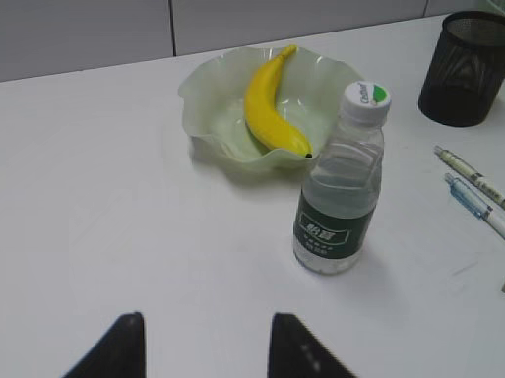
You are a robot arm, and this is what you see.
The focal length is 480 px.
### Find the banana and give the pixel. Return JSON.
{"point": [269, 98]}

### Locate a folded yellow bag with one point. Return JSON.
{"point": null}

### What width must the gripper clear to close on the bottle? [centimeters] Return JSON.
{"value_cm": 4.9}

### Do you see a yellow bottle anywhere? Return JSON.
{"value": false}

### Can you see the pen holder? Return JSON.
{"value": true}

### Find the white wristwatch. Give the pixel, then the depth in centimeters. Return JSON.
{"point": null, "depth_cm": null}

